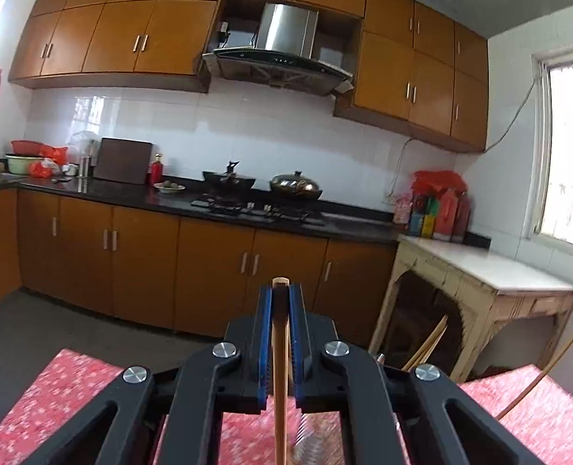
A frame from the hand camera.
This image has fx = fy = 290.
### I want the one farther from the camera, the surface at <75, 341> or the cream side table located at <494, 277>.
surface at <75, 341>

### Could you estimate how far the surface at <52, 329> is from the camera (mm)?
1131

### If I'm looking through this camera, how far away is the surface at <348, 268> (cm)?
153.1

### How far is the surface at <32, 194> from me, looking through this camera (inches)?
47.4

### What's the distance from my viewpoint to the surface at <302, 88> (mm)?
1744

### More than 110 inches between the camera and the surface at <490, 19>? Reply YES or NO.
NO

